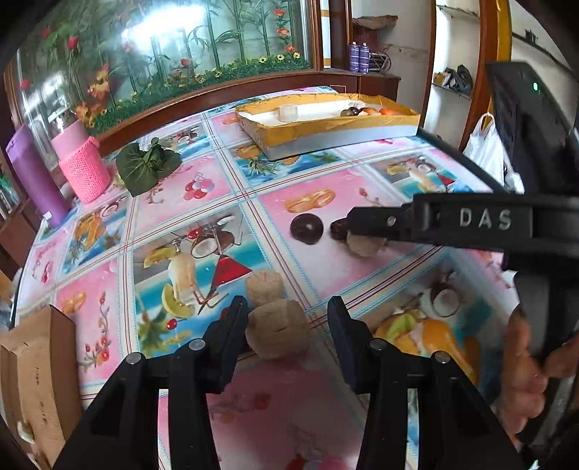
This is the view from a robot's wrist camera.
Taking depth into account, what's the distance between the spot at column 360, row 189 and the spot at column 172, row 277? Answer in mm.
208
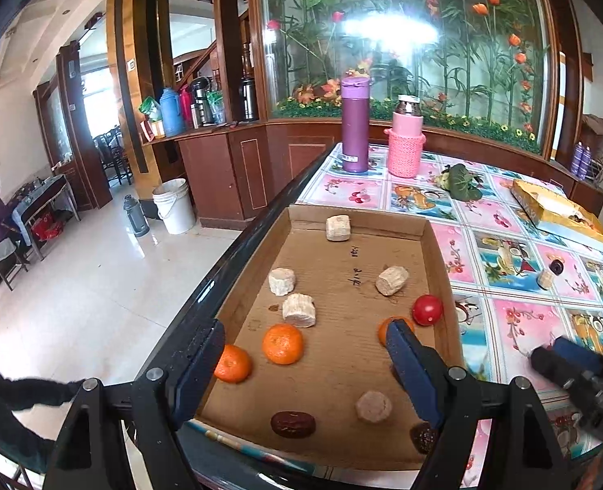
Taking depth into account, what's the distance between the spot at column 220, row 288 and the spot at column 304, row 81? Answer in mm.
1406
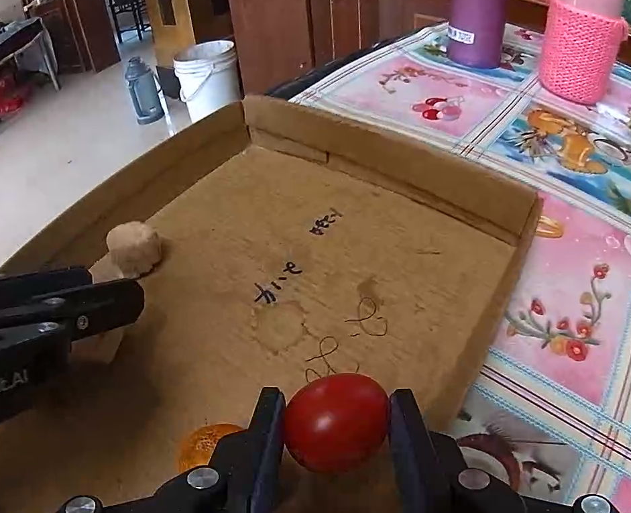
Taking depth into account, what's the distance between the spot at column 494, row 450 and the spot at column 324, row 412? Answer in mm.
80
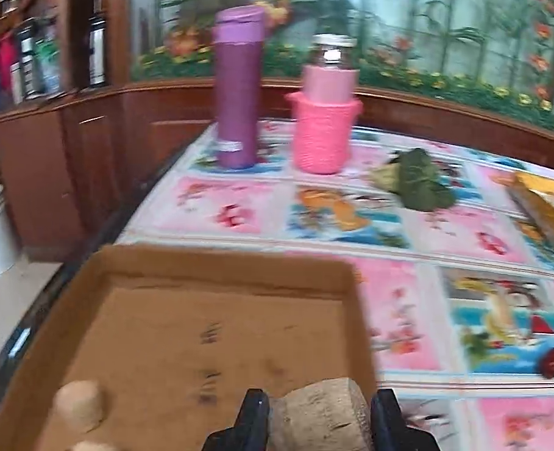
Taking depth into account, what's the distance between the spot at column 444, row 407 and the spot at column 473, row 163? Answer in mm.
494
